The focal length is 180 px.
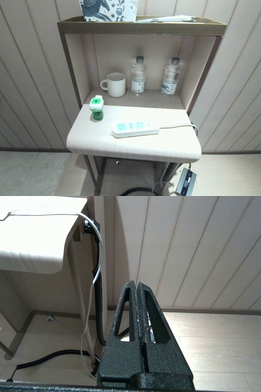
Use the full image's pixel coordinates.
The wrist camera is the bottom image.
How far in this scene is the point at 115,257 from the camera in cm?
83.5

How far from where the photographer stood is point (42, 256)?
11.96 inches

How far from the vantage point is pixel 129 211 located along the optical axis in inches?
26.52

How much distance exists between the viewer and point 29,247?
0.299 m

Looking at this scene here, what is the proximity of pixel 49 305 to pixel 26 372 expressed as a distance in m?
0.370

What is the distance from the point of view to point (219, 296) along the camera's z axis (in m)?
1.072

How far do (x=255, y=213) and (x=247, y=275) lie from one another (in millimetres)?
353

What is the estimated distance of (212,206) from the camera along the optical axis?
67.4 cm

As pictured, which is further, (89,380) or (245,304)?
(245,304)

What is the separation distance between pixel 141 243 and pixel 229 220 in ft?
1.179

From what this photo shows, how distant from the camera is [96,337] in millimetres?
988

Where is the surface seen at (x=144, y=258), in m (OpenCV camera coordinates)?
(0.066, -0.169, 0.845)

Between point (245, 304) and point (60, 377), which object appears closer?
point (60, 377)

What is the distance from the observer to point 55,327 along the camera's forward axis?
1.014 meters

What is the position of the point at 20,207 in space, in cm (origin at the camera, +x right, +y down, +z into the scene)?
(-23.5, -18.4, 36.1)

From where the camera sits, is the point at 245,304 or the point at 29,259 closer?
the point at 29,259

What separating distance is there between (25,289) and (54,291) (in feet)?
0.499
